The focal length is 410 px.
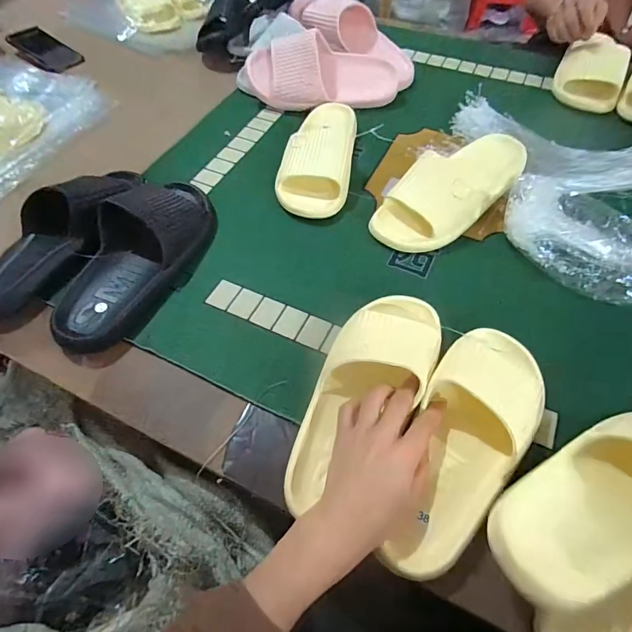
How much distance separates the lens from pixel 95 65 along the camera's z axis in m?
1.384

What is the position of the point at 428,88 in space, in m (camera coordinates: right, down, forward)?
(0.205, -0.416, 0.756)

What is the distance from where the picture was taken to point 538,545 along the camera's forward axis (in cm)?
30.8

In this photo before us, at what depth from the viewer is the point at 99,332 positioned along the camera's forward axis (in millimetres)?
453

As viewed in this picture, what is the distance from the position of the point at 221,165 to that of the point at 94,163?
23.2 centimetres

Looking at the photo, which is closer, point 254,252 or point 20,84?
point 254,252

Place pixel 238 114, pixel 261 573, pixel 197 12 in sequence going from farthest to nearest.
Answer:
1. pixel 197 12
2. pixel 238 114
3. pixel 261 573

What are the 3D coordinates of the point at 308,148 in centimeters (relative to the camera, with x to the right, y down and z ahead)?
(-1.1, -24.3, 59.8)

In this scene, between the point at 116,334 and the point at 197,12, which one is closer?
the point at 116,334

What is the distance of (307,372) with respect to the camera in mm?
442

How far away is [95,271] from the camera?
50.1 cm

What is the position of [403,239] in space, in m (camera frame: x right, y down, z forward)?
(0.114, -0.099, 0.534)

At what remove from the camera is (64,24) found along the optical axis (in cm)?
127.6

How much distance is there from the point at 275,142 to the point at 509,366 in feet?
1.645

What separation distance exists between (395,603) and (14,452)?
58.8cm

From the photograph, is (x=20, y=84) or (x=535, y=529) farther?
(x=20, y=84)

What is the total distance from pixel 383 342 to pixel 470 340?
0.307ft

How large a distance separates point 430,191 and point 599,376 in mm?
297

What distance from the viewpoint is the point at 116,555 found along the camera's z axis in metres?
0.541

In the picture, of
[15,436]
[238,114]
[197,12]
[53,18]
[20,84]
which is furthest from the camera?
[53,18]

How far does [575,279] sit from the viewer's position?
48.6 centimetres

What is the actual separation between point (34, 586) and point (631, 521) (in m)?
0.666

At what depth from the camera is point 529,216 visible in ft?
1.611
